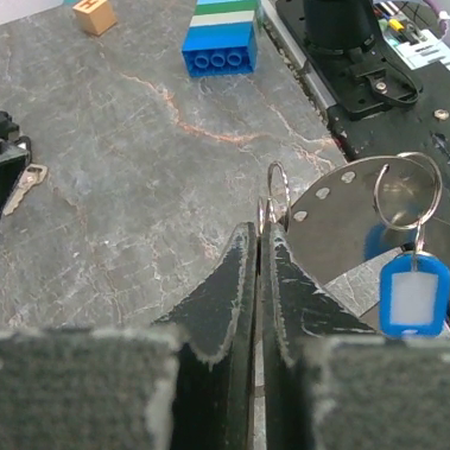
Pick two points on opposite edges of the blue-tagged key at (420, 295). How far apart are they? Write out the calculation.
Actual size ~ 2.4 cm
Edges: (381, 294), (449, 296)
Size in the image = sqrt((449 - 381)**2 + (296 - 294)**2) = 68 px
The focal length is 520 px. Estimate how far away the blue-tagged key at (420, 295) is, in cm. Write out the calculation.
Depth = focal length * actual size / size in the image = 520 * 2.4 / 68 = 18.4 cm
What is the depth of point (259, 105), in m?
0.458
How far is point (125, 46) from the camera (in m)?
0.555
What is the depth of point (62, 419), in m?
0.030
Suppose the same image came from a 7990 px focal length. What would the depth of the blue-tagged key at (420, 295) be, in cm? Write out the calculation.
Depth = focal length * actual size / size in the image = 7990 * 2.4 / 68 = 282.0 cm
